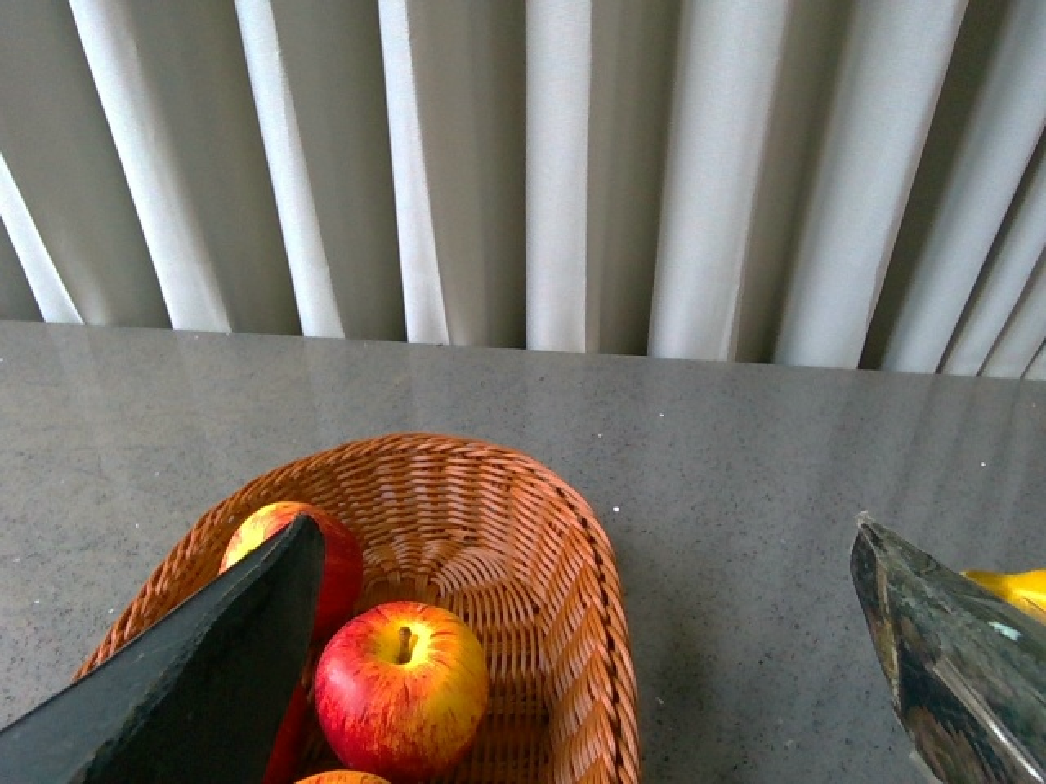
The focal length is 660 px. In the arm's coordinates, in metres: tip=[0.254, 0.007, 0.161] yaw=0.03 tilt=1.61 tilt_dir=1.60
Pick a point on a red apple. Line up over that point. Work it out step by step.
Red apple: pixel (401, 686)
Where the gripper would land: below the image
Gap right in the image ≈ -0.052 m
Gap up in the image ≈ 0.095 m
Image right, in the arm's axes = (cos(yaw), sin(yaw)) = (cos(0.03), sin(0.03)) = (1.000, 0.030)
Image up, in the arm's axes = (-sin(yaw), cos(yaw)) = (-0.030, 1.000)
Move = gap right * image right + gap up * image up = -0.052 * (1.000, 0.030) + 0.095 * (-0.030, 1.000) = (-0.055, 0.093) m
Goal = tip + move = (0.254, 0.007) + (-0.055, 0.093) = (0.199, 0.100) m
Distance to move = sqrt((-0.055)^2 + 0.093^2) = 0.108 m
Lined up already (within 0.02 m)? 0.108 >= 0.02, so no
